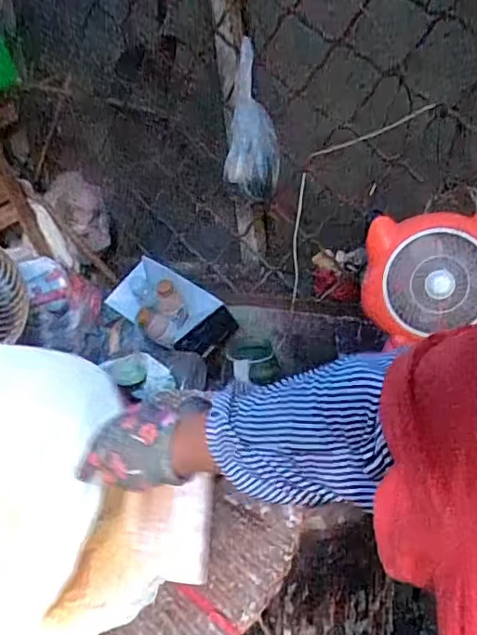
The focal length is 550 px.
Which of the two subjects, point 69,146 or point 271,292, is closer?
point 271,292

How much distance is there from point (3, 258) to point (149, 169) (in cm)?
67.5

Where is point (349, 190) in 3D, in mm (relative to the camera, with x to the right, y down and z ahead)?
(237, -273, 1166)

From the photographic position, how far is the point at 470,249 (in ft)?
3.079

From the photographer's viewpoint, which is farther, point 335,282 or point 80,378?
point 335,282

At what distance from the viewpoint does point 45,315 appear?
4.435 feet

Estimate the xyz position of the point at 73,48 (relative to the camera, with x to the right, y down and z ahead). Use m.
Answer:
(-0.450, -0.735, 1.510)

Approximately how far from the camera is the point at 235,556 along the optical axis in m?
0.635

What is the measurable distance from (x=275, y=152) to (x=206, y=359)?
1.755 ft

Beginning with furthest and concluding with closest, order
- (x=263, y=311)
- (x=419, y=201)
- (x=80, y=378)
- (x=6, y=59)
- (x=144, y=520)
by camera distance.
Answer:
(x=6, y=59)
(x=263, y=311)
(x=419, y=201)
(x=80, y=378)
(x=144, y=520)

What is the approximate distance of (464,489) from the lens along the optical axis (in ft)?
0.770

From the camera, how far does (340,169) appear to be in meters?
1.133

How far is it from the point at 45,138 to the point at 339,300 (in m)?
1.155

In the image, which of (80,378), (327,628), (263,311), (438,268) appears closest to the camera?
(80,378)

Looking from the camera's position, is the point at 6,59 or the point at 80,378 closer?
the point at 80,378

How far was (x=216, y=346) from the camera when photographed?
1.394 meters

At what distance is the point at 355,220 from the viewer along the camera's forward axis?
122.2cm

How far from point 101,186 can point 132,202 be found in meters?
0.174

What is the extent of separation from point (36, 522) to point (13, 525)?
0.076 ft

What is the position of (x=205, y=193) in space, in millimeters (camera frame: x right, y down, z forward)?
(-82, -312, 1383)

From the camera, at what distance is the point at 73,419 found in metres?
0.622

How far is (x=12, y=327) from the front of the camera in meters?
0.945

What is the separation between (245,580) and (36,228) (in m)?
1.247
